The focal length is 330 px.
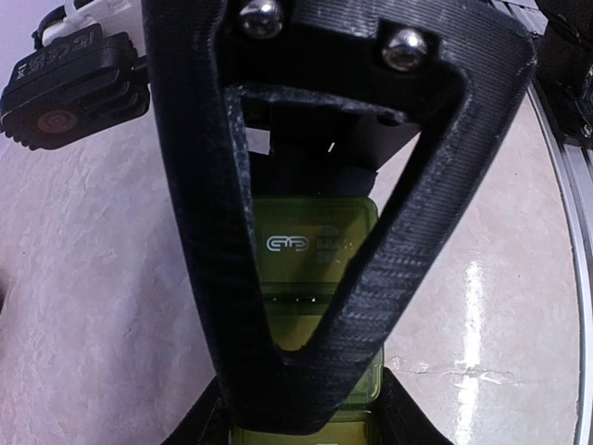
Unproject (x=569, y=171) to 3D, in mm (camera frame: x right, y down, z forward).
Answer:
(234, -44, 211)

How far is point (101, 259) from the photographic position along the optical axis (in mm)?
237

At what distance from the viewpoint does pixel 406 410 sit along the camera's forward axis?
2.63 inches

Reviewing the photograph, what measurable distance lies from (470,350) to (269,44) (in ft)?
0.637

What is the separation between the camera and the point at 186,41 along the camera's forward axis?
0.039 metres

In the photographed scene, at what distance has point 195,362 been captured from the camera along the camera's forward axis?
0.620 ft

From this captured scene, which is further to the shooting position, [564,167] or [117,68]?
[564,167]

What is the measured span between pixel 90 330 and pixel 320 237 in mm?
219

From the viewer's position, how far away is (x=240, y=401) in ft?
0.181

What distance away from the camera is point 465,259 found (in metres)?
0.195

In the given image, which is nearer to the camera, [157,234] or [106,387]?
[106,387]

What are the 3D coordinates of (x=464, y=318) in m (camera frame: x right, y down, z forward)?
(0.102, 0.059, 0.178)

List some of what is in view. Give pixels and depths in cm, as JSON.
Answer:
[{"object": "green lids", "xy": [315, 243], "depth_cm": 8.7}]

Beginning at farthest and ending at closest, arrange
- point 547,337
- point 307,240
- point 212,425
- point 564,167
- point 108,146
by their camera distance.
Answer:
point 108,146
point 564,167
point 547,337
point 307,240
point 212,425

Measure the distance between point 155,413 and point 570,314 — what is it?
0.285 metres

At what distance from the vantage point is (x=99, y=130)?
0.334 ft

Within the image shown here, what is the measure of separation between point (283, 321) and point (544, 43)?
362 millimetres

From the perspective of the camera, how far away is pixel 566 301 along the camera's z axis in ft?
0.547
